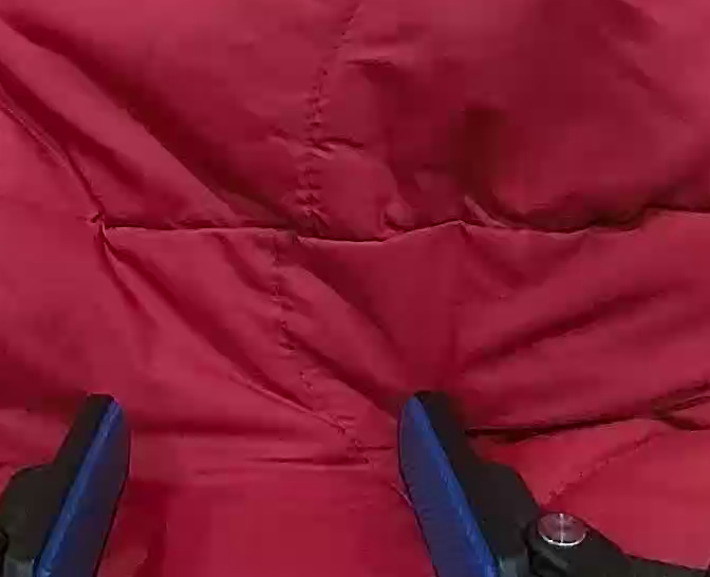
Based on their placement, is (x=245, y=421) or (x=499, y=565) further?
(x=245, y=421)

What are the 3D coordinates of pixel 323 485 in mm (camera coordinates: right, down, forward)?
(-5, 33, 107)

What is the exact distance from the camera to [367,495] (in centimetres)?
10.5

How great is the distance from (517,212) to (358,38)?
4.1 centimetres

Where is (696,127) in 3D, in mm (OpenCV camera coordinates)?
(58, -25, 97)

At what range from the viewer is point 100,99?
0.118 metres

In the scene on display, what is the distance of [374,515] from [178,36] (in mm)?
92

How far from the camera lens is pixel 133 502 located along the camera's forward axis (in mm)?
103

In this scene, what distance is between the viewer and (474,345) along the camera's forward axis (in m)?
0.109

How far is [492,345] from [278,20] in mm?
69

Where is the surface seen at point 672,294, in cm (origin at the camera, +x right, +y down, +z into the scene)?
(5.3, 0.2, 9.9)

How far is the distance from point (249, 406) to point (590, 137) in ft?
0.242

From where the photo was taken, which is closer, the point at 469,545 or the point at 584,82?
the point at 469,545

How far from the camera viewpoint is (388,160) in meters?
0.112

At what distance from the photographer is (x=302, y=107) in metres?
0.112

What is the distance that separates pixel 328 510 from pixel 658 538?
53 millimetres

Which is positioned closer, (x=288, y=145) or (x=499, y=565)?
(x=499, y=565)

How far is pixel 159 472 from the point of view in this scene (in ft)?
0.350

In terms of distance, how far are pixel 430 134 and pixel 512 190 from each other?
17 mm

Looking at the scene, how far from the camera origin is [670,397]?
0.321 ft

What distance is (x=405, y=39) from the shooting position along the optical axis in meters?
0.107
